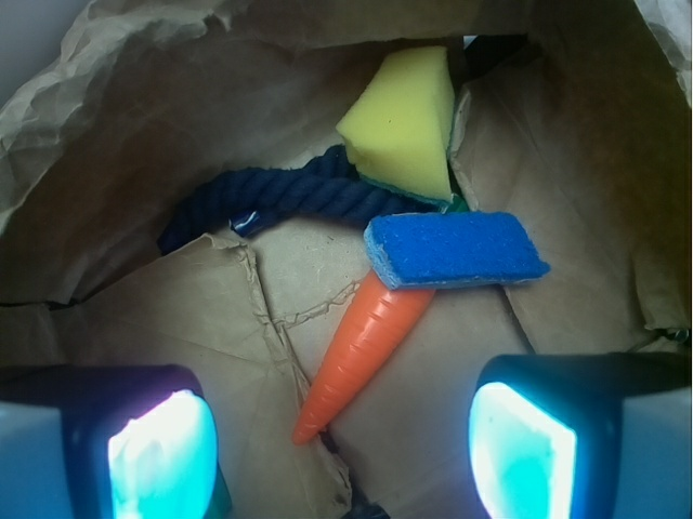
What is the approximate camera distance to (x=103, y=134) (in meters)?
0.123

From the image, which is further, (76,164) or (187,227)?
(187,227)

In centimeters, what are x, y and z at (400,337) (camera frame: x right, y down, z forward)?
(3.0, 3.1, 15.2)

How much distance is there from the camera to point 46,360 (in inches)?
5.63

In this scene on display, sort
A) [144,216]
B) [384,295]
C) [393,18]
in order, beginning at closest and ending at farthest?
[393,18] → [384,295] → [144,216]

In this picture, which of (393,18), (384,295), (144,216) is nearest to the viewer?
(393,18)

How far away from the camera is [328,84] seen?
0.166 m

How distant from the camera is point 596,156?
159 millimetres

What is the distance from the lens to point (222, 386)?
0.555ft

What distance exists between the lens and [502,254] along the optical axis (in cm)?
13.5

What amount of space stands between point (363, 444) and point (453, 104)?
0.508 ft

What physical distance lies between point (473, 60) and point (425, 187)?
89mm

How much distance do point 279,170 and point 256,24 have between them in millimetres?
56

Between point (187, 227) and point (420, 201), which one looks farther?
point (187, 227)

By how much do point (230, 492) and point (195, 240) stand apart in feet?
0.393

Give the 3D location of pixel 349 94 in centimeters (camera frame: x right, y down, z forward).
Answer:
(1.0, -8.2, 17.0)

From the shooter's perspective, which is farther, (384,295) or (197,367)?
(197,367)

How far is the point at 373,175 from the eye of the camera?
0.142m

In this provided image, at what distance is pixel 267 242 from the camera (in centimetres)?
18.0

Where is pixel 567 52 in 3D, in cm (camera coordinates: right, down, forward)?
(9.0, -8.0, 12.4)

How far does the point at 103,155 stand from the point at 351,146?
9.4cm

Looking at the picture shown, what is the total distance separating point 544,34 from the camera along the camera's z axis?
11.7 centimetres

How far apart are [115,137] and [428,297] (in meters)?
0.138
